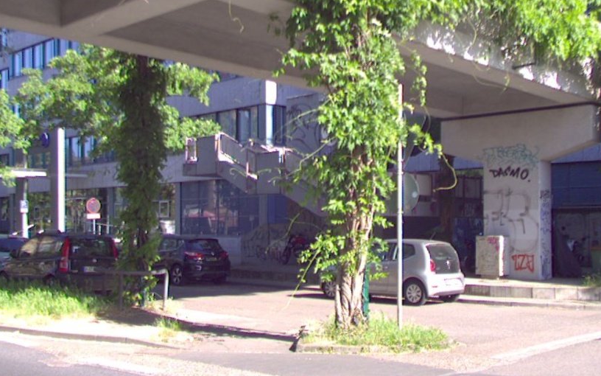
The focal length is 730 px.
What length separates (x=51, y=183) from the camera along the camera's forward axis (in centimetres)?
4824

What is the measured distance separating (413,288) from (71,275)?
7.42 metres

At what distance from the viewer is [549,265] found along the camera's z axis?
19244 mm

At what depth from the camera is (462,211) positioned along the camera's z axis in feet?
76.3

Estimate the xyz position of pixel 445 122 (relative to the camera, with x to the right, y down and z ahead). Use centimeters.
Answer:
(409, -180, 2093)

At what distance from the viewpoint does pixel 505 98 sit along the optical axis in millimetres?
19710

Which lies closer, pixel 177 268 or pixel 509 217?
pixel 509 217

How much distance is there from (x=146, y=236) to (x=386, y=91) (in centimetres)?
618

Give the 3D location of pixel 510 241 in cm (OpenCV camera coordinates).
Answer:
(552, 137, 1939)

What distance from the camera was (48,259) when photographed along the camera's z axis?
51.0 ft

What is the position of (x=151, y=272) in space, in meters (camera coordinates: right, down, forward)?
(-2.93, 1.62, 14.36)

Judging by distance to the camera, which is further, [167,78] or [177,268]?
[177,268]

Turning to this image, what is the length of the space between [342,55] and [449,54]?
409 centimetres

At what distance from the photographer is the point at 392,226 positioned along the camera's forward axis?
35.2 ft

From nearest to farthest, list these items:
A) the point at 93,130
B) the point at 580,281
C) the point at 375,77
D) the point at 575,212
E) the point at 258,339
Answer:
the point at 375,77, the point at 258,339, the point at 580,281, the point at 575,212, the point at 93,130

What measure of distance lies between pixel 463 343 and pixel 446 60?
551 cm

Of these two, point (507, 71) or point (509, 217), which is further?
point (509, 217)

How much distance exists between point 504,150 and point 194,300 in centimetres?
898

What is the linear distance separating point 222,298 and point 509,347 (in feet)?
32.2

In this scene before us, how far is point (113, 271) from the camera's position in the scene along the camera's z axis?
13.3m

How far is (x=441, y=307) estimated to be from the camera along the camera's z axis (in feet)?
54.0

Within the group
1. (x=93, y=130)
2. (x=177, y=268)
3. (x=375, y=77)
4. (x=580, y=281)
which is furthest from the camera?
(x=93, y=130)

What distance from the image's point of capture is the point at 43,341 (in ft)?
34.8
